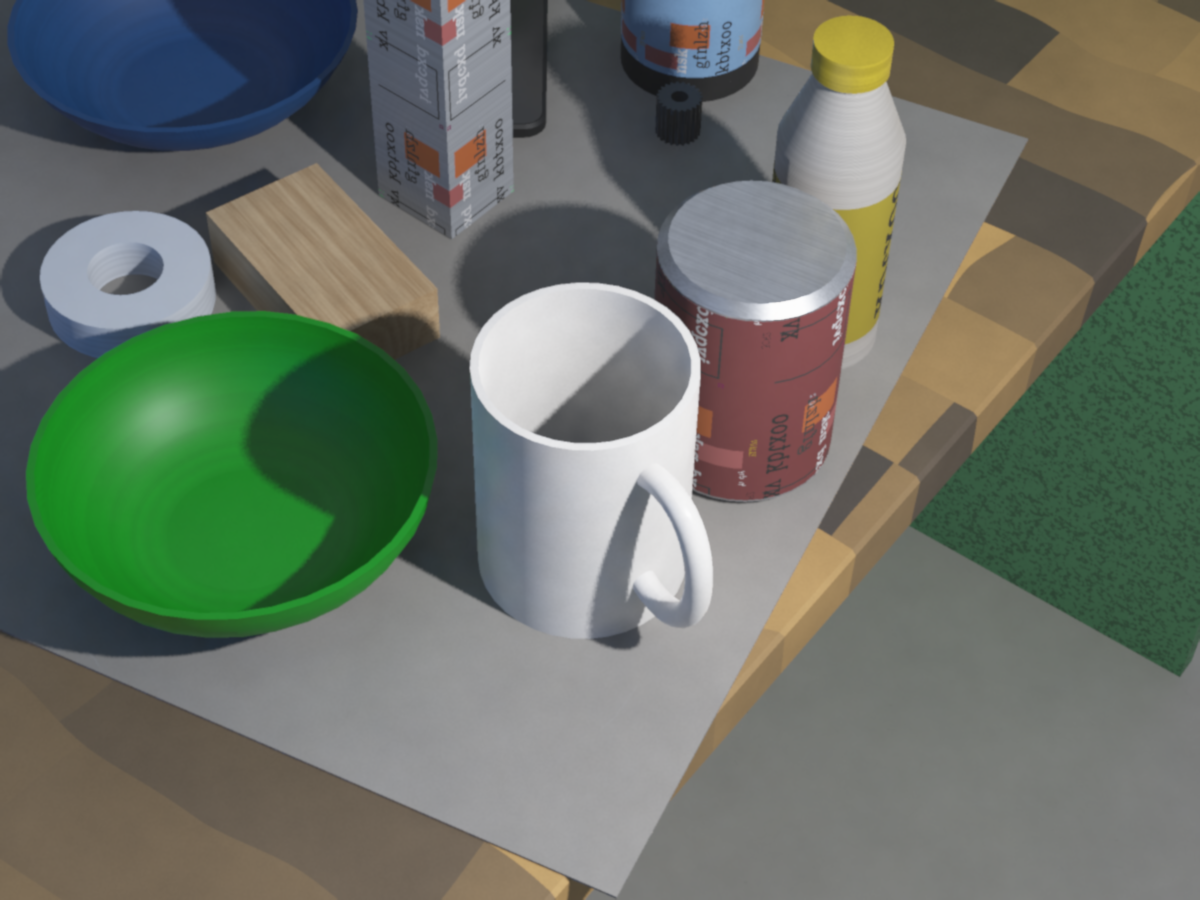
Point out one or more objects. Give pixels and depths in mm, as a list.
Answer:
- bowl (233, 472): 880 mm

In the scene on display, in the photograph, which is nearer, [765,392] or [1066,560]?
[765,392]

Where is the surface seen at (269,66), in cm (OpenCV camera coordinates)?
(-15.6, -18.1, 104.6)

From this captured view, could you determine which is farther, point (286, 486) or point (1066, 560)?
point (1066, 560)

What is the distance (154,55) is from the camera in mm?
1050

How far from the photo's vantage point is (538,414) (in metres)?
0.849

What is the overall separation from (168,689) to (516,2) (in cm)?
41.7

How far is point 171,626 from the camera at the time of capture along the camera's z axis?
78.7cm

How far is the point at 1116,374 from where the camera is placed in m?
1.555

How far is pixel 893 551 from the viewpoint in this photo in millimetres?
1790

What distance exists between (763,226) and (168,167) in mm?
316

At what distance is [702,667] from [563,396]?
0.380 ft

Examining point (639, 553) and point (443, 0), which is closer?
point (639, 553)

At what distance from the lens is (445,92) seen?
0.913 metres

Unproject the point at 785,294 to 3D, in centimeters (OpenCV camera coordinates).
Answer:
(6.7, -5.6, 80.0)

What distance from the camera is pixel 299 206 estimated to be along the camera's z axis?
3.104 ft

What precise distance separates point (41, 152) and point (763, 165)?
1.079 ft

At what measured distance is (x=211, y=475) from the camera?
2.883ft
